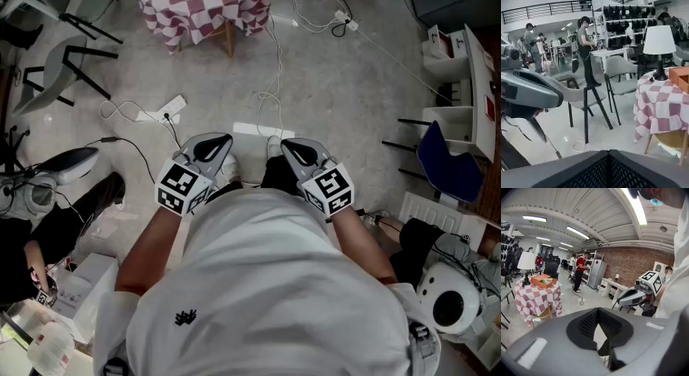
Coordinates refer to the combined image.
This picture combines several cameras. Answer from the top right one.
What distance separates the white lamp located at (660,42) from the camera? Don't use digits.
Seventy-four centimetres
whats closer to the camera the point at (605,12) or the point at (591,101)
The point at (591,101)
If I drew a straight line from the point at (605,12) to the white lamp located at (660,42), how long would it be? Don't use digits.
Two hundred ninety-eight centimetres
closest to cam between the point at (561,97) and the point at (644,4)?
The point at (561,97)
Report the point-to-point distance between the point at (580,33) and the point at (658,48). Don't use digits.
One hundred eighty-seven centimetres
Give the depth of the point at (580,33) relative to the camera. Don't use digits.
Two hundred thirty-one centimetres
